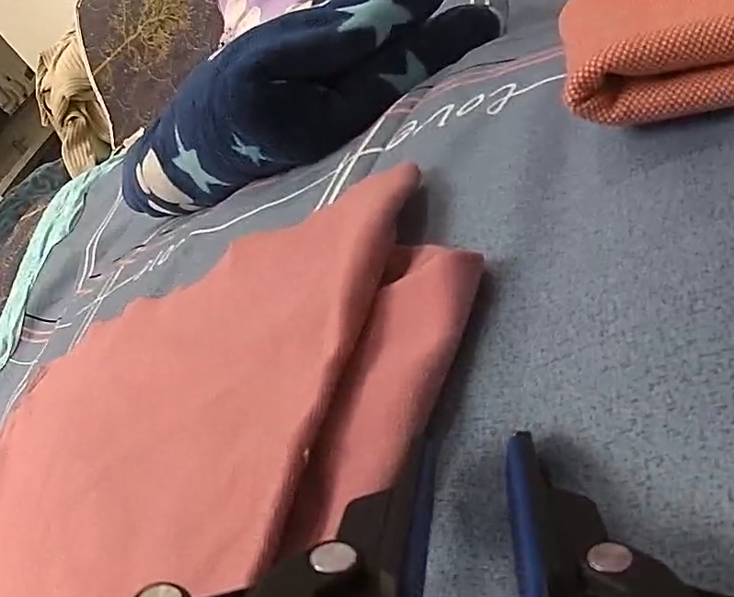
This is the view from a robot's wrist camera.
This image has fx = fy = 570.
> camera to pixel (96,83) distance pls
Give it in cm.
132 cm
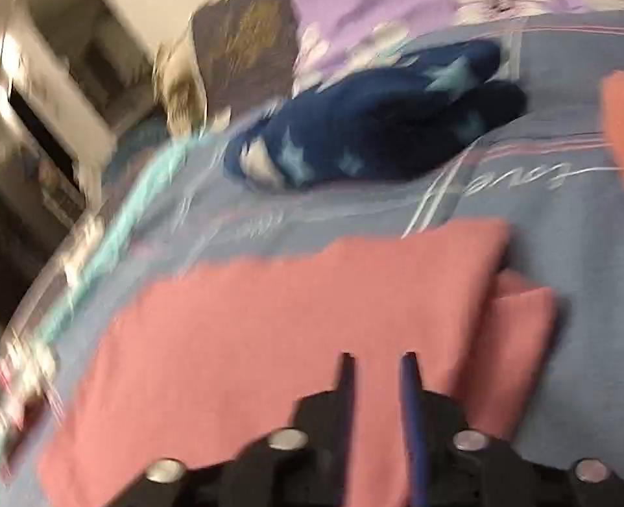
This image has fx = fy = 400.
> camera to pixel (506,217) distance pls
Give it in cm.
20 cm
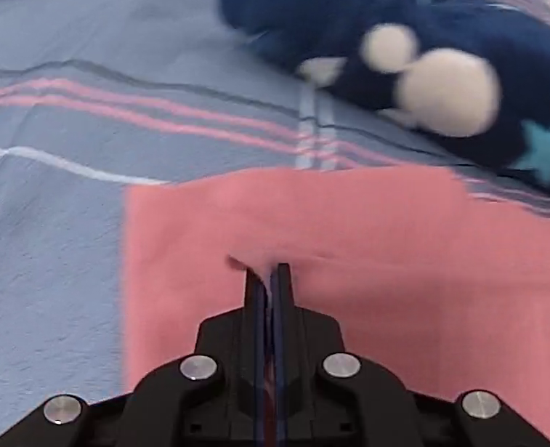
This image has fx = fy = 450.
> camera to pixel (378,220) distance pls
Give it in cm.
22 cm
